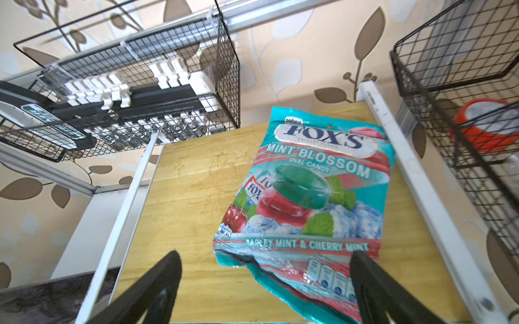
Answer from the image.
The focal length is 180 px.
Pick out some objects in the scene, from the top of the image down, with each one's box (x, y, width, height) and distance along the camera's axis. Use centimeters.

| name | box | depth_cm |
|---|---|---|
| black wire basket | [0, 4, 240, 158] | 32.3 |
| teal candy bag | [213, 107, 181, 217] | 14.6 |

